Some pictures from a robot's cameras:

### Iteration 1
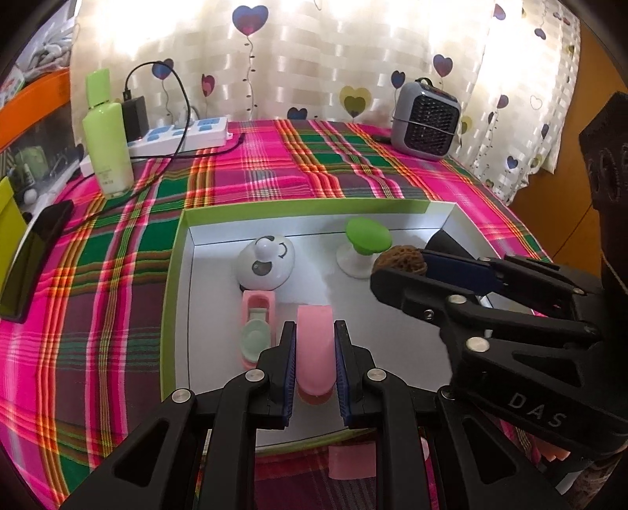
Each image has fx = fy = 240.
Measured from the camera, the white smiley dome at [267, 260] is 142 mm away.
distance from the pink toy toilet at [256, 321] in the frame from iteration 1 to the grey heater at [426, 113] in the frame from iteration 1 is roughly 380 mm

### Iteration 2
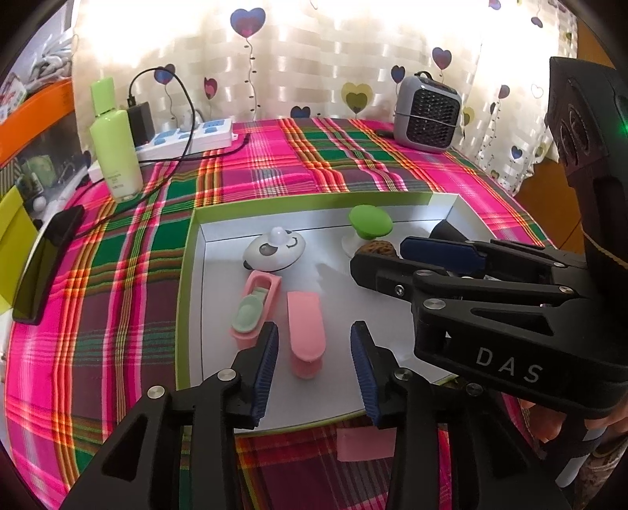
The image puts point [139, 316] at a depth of 135 mm.
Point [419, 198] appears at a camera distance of 195 mm.

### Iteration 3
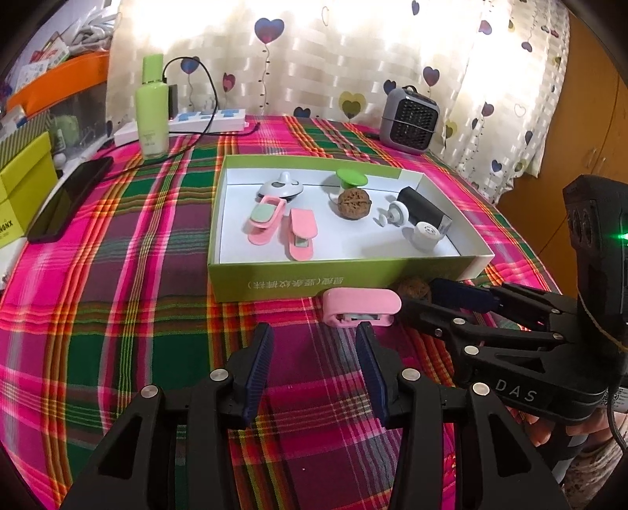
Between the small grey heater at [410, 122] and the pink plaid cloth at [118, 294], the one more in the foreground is the pink plaid cloth.
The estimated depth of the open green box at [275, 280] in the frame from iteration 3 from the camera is 137 mm.

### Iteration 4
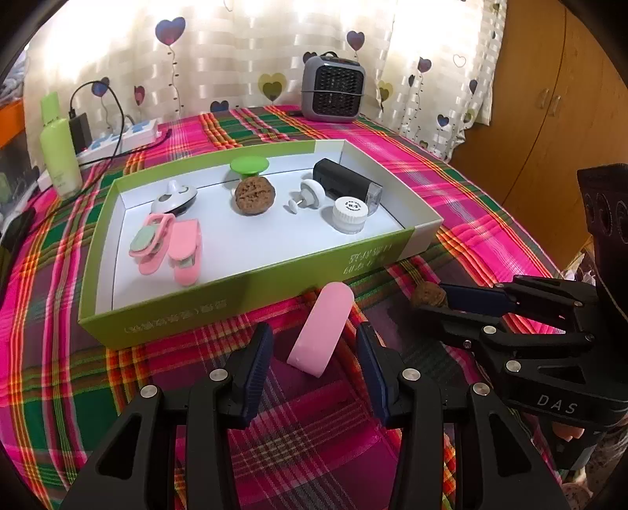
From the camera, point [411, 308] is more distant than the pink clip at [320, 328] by 24 mm.
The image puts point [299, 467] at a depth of 83 mm.
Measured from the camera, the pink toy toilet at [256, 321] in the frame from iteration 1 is 115 mm away.

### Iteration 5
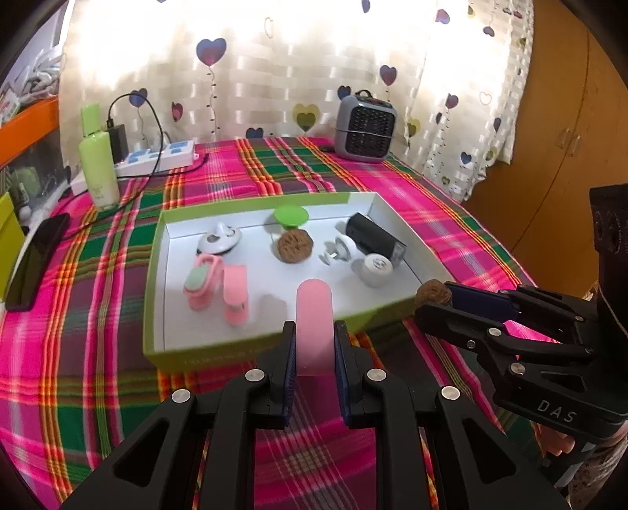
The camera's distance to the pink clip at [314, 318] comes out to 111 mm.
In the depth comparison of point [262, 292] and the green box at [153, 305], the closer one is the green box at [153, 305].
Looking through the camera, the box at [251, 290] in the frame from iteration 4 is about 116 mm away.

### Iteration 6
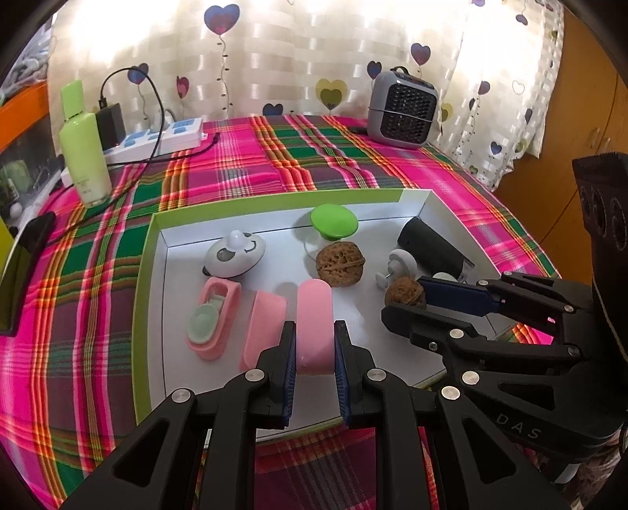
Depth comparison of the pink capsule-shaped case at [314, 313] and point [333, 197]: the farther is point [333, 197].
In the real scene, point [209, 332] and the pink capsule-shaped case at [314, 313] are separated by 53 mm, point to point.
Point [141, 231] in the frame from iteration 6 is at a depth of 172 mm.
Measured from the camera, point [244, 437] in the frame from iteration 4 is 89 mm away.
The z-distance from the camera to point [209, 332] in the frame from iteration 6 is 108 mm.
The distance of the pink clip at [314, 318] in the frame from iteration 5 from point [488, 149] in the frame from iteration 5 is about 1004 mm.
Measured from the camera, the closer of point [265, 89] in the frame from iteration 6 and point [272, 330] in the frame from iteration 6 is point [272, 330] in the frame from iteration 6.
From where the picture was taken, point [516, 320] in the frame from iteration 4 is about 151 mm away.
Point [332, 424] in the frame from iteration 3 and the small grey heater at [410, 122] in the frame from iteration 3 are 488 mm apart.
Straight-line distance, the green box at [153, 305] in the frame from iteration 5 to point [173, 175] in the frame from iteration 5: 257 mm.
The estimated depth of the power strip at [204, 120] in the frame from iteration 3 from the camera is 320 mm.
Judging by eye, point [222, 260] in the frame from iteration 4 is 153 mm from the camera.
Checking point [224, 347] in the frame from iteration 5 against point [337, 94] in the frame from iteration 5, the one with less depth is point [224, 347] in the frame from iteration 5.
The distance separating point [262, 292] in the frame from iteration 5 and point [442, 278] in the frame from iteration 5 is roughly 160 mm.
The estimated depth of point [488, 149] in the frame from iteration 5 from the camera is 673 mm.
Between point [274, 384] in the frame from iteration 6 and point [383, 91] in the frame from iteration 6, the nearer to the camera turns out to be point [274, 384] in the frame from iteration 6.
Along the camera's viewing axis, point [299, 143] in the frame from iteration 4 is 217 mm out.
